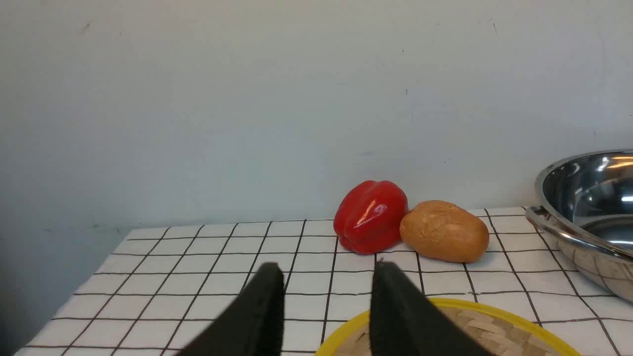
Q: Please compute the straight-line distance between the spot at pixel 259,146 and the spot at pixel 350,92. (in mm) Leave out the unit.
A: 134
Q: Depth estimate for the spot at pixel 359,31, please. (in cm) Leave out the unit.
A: 51.1
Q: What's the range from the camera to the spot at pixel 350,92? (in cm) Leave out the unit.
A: 54.1
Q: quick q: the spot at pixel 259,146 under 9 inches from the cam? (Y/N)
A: N
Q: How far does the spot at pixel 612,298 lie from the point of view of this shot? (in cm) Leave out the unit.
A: 41.1
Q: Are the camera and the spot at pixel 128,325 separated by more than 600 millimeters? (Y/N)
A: N
